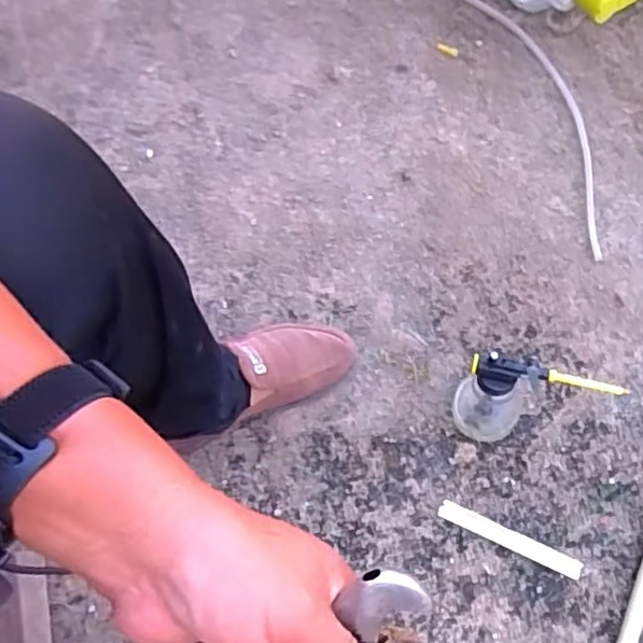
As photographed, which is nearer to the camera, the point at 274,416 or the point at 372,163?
the point at 274,416

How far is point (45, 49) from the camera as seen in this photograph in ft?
3.884

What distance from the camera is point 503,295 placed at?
848mm

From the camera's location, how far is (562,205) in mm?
883

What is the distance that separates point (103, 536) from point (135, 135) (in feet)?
2.813

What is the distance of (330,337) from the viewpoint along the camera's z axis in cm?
82.8

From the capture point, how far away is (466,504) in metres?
0.737

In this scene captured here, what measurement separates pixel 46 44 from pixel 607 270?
90.5 centimetres

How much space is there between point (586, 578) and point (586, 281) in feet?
1.230

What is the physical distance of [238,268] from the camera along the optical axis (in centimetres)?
93.2

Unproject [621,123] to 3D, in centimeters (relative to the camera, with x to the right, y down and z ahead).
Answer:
(41.7, -26.9, 91.9)

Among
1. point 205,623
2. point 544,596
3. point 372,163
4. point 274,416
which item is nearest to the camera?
point 205,623

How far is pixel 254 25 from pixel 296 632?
3.392 ft

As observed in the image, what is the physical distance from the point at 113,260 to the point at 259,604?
10.36 inches

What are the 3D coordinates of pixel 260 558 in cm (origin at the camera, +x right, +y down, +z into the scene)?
(-2.5, 10.0, 27.7)

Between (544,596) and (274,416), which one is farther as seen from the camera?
(274,416)

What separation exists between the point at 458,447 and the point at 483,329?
0.160m

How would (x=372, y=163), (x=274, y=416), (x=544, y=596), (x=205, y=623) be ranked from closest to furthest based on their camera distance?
(x=205, y=623), (x=544, y=596), (x=274, y=416), (x=372, y=163)

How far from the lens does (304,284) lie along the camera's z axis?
0.905 metres

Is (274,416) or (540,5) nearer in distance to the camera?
(274,416)

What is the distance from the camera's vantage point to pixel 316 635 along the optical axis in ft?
0.872

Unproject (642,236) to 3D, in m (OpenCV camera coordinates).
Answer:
(0.420, -0.110, 0.842)

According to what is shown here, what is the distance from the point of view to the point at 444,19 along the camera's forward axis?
104.6cm
